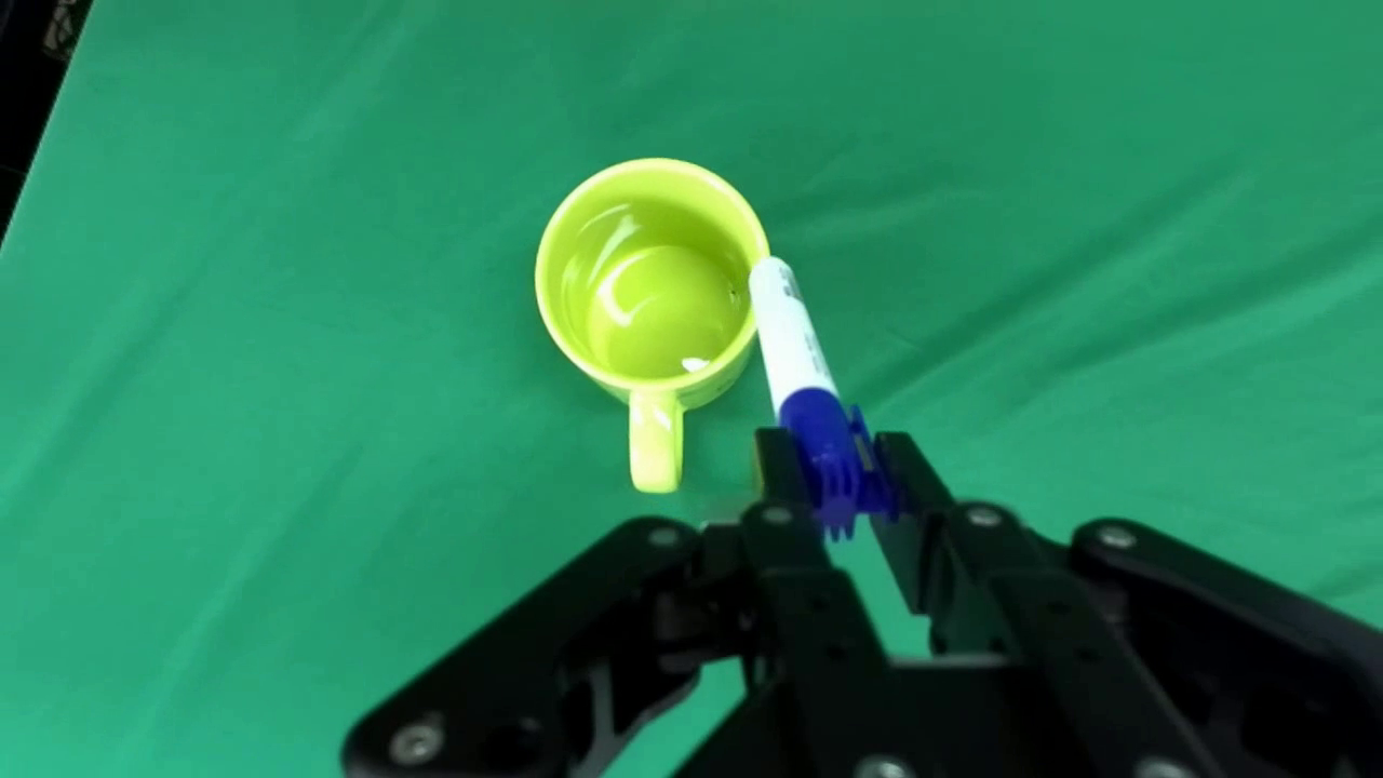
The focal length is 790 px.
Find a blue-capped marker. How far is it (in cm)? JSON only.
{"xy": [828, 433], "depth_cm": 16.6}
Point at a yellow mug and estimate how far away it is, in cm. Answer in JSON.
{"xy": [655, 241], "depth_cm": 36.7}
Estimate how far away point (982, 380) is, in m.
0.372
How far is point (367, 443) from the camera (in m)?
0.379
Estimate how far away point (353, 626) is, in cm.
36.8
